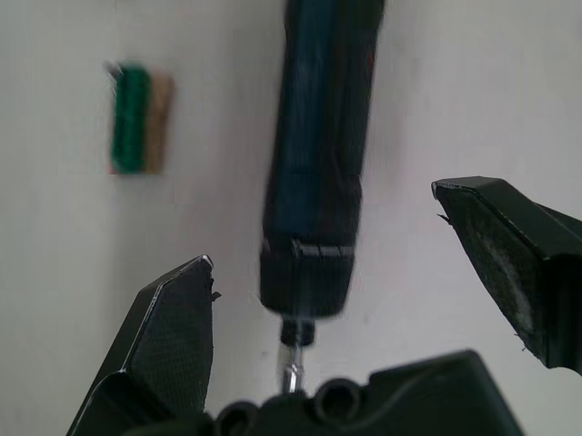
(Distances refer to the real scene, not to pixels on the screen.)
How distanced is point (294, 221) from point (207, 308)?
42 millimetres

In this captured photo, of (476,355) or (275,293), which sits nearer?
(476,355)

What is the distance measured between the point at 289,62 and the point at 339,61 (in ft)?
0.056

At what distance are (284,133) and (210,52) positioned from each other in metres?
0.059

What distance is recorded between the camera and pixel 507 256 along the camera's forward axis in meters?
0.071

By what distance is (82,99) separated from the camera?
151 millimetres

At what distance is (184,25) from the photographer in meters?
0.150

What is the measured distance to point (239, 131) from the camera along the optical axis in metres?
0.153

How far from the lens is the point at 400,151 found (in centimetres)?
14.4

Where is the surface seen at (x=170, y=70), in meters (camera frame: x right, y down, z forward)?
(-0.052, -0.062, 0.150)

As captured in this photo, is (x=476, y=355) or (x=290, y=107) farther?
(x=290, y=107)

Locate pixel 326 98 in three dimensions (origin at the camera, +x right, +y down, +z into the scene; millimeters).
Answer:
(12, -39, 119)

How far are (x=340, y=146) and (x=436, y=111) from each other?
0.053m

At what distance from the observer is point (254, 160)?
0.504 ft

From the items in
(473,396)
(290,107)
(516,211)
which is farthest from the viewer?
(290,107)

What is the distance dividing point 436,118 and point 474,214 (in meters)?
0.076

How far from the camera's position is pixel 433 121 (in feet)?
0.476

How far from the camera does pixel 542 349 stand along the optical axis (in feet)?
0.219

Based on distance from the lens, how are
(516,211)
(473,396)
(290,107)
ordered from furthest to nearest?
(290,107) > (516,211) > (473,396)

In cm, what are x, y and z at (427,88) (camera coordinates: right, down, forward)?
(5.6, -5.2, 14.5)

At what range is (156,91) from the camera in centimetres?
15.0

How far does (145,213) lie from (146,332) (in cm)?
9.6

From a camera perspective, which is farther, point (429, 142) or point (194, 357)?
point (429, 142)
